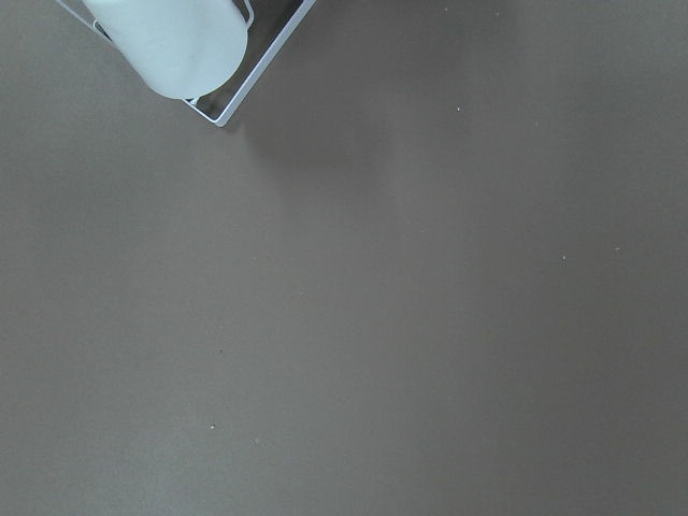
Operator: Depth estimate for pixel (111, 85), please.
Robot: ~41.2 centimetres
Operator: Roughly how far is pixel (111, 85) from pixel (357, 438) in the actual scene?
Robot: ~35.0 centimetres
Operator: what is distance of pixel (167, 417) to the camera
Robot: ~41.0 centimetres
